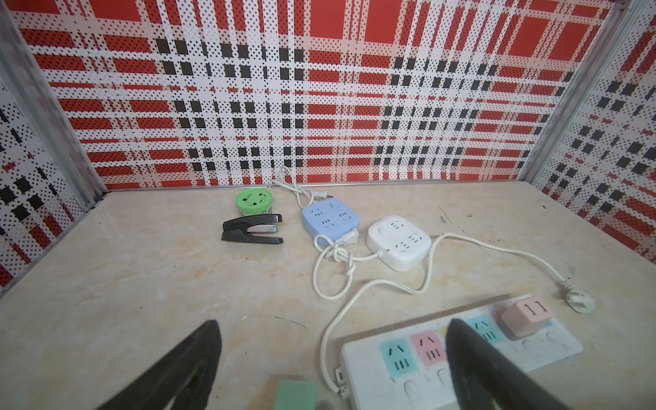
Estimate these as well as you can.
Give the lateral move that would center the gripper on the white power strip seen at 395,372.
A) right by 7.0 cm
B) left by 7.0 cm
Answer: A
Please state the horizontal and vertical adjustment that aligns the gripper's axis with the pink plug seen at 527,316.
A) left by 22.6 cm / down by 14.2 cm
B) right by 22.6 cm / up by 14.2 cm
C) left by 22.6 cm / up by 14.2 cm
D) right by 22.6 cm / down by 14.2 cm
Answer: D
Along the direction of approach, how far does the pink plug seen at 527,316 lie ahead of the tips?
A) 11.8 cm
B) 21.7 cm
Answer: A
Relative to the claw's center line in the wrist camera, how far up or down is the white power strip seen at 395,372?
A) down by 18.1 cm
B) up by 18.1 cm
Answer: A
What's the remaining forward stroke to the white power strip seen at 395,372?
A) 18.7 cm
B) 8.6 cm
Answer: B
